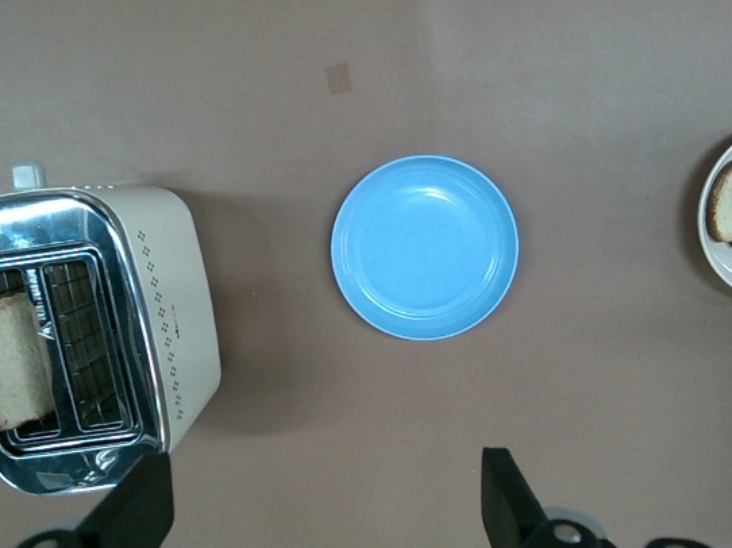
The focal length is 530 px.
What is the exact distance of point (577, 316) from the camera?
1.949 feet

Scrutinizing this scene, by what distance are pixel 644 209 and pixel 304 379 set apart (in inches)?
16.77

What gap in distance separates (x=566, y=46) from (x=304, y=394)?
47.8 centimetres

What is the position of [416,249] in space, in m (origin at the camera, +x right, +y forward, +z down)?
(0.055, 0.572, -0.027)

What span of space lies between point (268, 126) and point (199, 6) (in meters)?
0.141

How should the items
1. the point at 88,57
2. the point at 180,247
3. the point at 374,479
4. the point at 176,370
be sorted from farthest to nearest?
the point at 374,479 > the point at 88,57 > the point at 180,247 > the point at 176,370

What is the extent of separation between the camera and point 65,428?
0.425 meters

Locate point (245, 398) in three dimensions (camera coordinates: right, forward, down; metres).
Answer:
(-0.141, 0.611, 0.145)

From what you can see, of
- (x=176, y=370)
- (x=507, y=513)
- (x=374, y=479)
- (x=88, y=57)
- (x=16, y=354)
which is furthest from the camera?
(x=374, y=479)

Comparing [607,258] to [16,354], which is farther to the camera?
[607,258]

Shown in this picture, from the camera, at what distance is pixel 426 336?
22.92 inches

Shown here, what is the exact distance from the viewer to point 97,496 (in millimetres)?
631

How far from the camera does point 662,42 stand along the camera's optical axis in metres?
0.542

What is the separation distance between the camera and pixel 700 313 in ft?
1.948

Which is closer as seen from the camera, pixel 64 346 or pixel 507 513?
pixel 507 513

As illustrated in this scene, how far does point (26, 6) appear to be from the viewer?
535mm

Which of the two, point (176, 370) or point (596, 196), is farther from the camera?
point (596, 196)

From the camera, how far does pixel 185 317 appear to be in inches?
19.34

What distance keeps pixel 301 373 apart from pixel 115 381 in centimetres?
22.7

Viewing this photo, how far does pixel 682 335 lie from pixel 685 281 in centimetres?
6.3

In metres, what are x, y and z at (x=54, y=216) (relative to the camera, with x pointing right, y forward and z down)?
(-0.235, 0.390, -0.043)

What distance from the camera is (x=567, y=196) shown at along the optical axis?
57.1 cm

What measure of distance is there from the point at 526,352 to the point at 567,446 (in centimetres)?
12.8
